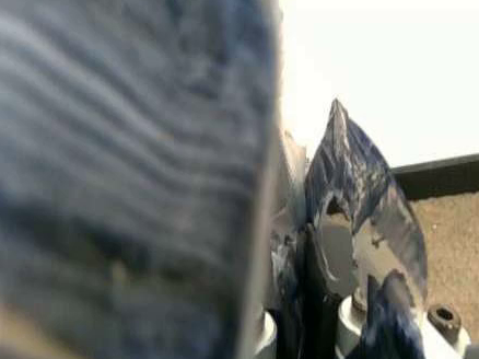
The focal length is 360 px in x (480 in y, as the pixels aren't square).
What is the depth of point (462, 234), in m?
0.50
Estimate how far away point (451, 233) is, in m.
0.51
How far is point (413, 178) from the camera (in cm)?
52.5
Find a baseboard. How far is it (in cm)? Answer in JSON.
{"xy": [476, 172], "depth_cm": 53.0}
